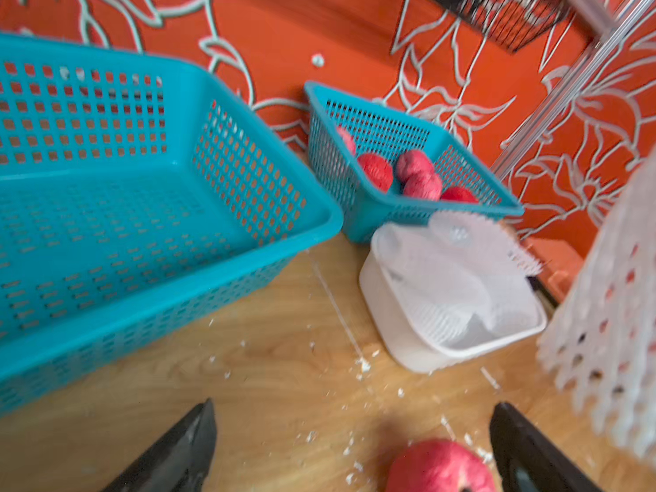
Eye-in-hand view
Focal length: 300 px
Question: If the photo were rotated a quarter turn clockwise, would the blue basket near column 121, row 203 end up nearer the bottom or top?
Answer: top

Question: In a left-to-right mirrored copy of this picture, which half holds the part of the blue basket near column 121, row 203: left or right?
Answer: right

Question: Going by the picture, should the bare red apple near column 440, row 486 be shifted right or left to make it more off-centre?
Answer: right

